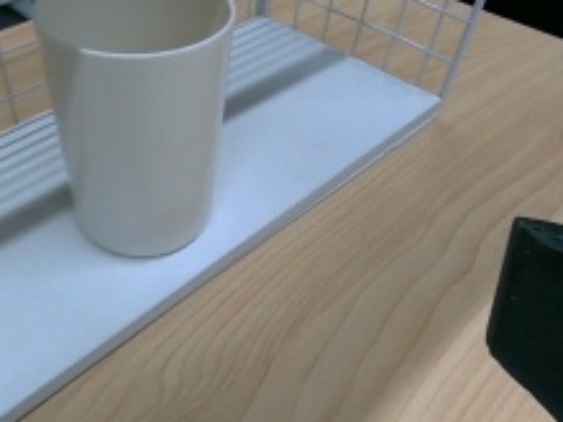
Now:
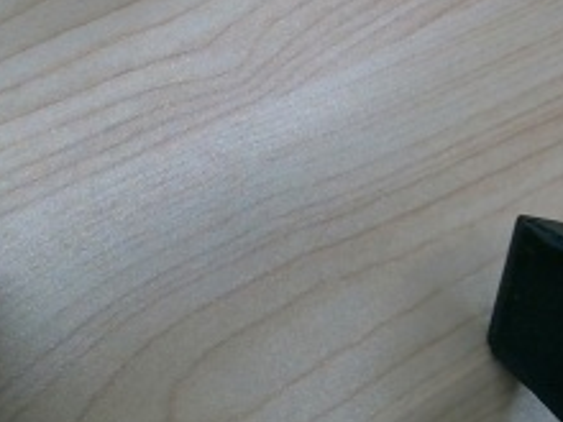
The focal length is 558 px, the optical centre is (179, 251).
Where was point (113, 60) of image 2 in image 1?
out of view
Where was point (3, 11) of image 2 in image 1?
out of view
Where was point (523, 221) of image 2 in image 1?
on the gripper
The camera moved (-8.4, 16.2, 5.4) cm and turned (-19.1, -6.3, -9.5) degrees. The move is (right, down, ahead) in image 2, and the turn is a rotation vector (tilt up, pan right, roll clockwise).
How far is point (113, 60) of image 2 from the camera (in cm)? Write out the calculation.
In image 1: out of view, so can't triangulate
Depth ~ 11.9 cm
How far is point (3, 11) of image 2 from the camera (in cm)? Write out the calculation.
In image 1: out of view, so can't triangulate
Depth ~ 12.3 cm
